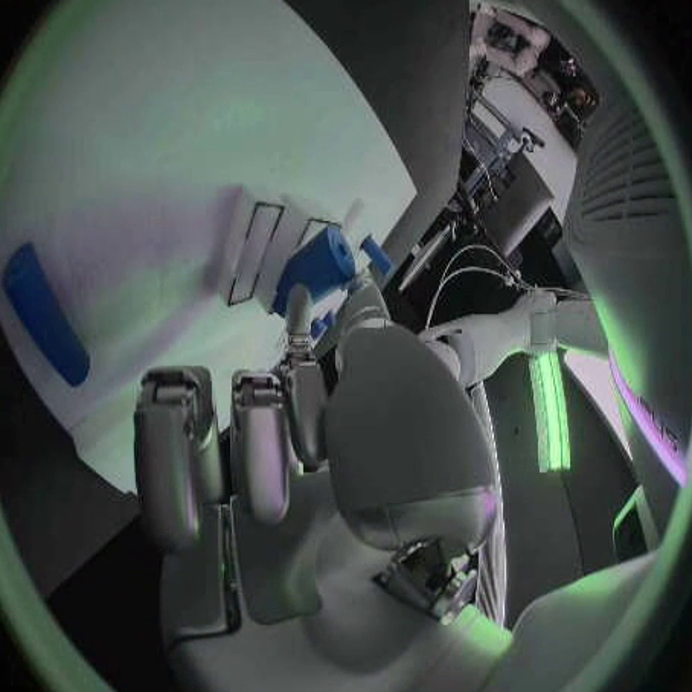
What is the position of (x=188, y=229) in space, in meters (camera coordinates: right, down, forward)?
(-0.068, -0.041, 0.067)

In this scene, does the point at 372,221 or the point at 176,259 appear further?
the point at 372,221

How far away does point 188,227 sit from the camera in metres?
0.067

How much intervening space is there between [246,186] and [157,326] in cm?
7.5

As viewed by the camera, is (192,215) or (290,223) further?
(290,223)

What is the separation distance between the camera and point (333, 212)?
0.493ft

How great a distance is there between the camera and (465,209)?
67.0cm

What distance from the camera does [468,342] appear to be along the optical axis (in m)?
0.344

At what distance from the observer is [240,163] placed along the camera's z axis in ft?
0.223

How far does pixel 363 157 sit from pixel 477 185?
4.866 ft

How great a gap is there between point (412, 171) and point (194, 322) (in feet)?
0.842

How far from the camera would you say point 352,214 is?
0.174 metres

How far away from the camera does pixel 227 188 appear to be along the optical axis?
71 millimetres

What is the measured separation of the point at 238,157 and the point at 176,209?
31 mm

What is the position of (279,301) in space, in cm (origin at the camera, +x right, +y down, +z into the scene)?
(-4.5, -2.5, 13.5)

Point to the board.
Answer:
[156, 137]

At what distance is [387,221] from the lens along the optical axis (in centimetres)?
26.0

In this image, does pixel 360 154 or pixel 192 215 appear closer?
pixel 192 215
